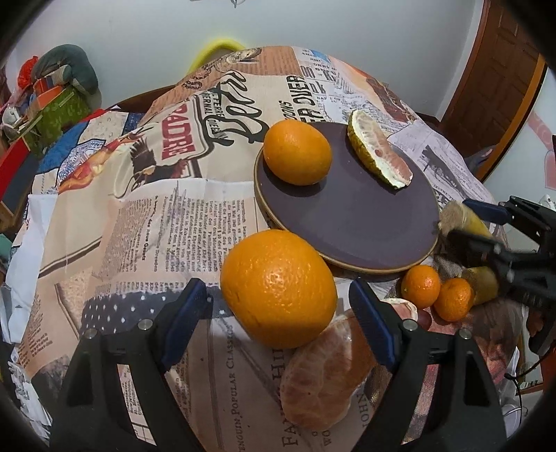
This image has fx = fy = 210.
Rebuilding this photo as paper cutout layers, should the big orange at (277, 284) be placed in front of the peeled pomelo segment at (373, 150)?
yes
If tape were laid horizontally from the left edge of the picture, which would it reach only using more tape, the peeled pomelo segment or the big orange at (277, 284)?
the peeled pomelo segment
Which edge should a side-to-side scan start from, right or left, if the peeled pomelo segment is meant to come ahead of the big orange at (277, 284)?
right
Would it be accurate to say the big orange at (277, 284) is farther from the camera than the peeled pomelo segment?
no
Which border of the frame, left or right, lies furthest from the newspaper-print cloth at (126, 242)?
right
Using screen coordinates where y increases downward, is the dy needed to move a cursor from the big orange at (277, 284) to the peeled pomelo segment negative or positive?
negative
